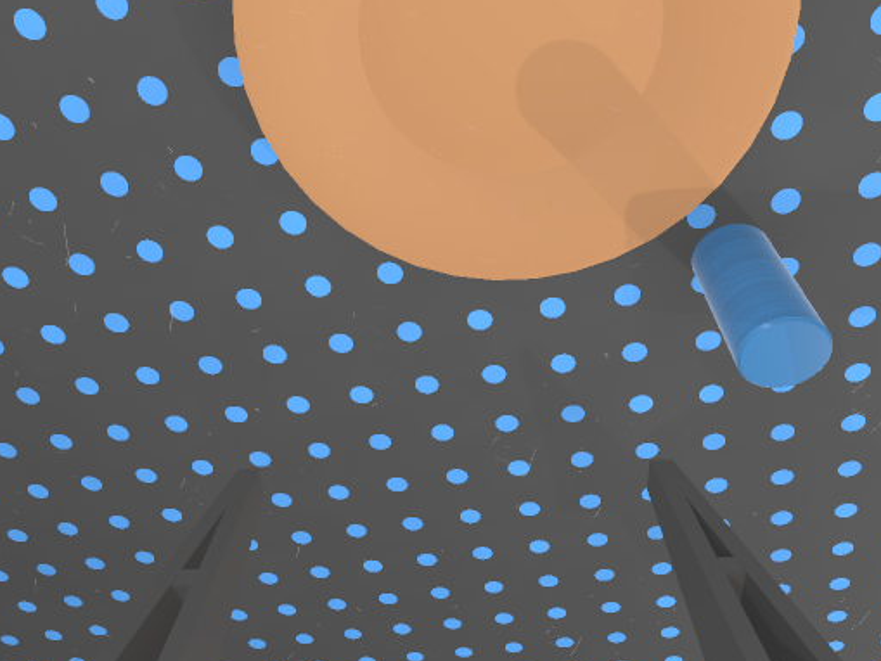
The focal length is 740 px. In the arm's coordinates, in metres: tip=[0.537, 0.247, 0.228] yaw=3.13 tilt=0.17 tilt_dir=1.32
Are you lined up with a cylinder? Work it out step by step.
Cylinder: at (760, 308)
Spot straight below the gripper: (465, 74)
Gap right in the image ≈ 0.109 m
Gap up in the image ≈ -0.072 m
Image right, in the arm's axes = (cos(yaw), sin(yaw)) = (cos(3.13), sin(3.13)) = (-1.000, 0.012)
Image up, in the arm's axes = (-sin(yaw), cos(yaw)) = (-0.012, -1.000)
Move = gap right * image right + gap up * image up = 0.109 * (-1.000, 0.012) + (-0.072) * (-0.012, -1.000) = (-0.108, 0.073) m
Target = tip + move = (0.537, 0.247) + (-0.108, 0.073) = (0.429, 0.320) m
Length of the move = sqrt((-0.108)^2 + 0.073^2) = 0.130 m
Lined up (within 0.02 m)? 0.130 >= 0.02, so no
